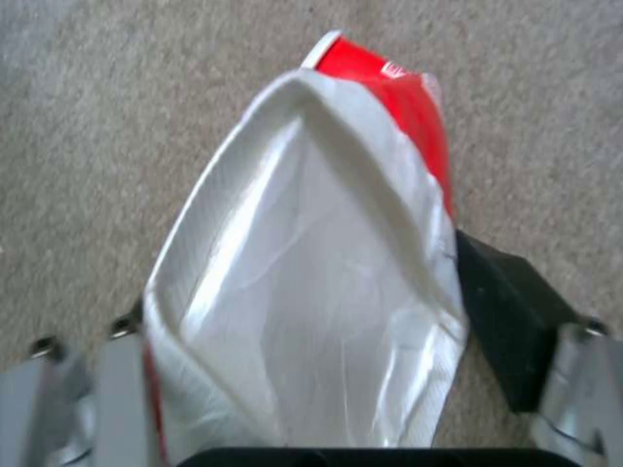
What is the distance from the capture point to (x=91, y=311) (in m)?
0.167

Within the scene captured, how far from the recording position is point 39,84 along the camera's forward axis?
0.197 metres

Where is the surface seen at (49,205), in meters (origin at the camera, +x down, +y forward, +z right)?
(-0.013, 0.181, -0.154)

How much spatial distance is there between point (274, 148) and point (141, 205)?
99 mm

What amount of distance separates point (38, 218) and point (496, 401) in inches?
9.97

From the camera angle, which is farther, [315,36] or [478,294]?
[315,36]

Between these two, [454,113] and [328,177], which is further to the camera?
[454,113]

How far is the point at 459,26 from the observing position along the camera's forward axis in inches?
7.14

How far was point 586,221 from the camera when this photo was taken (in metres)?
0.156

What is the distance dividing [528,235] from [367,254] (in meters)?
0.091

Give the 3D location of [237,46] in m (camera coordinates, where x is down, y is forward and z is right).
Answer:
(-0.086, 0.191, -0.048)

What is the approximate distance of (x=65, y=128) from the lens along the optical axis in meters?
0.190

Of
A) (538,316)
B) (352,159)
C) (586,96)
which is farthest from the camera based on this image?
(586,96)

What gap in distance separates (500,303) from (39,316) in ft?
0.725

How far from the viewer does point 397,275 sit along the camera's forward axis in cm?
12.5

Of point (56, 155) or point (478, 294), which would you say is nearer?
point (478, 294)

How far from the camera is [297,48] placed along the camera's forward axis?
18.7 centimetres

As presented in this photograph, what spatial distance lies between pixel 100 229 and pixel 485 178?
0.211m

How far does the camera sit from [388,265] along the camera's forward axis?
0.125 metres

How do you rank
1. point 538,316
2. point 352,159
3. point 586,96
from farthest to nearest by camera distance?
point 586,96 > point 352,159 > point 538,316

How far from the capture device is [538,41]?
0.575ft

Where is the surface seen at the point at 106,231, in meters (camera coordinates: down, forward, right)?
(-0.001, 0.175, -0.117)

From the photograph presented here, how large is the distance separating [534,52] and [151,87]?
0.729 feet
